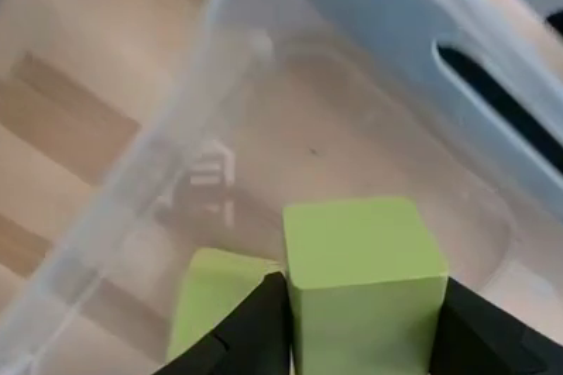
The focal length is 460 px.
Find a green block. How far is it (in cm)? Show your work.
Pixel: (367, 267)
Endpoints: (292, 300), (443, 289)
Apparent size = √((443 - 292)² + (300 - 289)²) = 151 px
Physical size ≈ 2.7 cm
Depth = focal length · physical size / apparent size = 460 · 2.7 / 151 = 8.2 cm
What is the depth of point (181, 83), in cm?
15.5
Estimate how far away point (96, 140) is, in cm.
15.8
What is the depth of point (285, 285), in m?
0.10
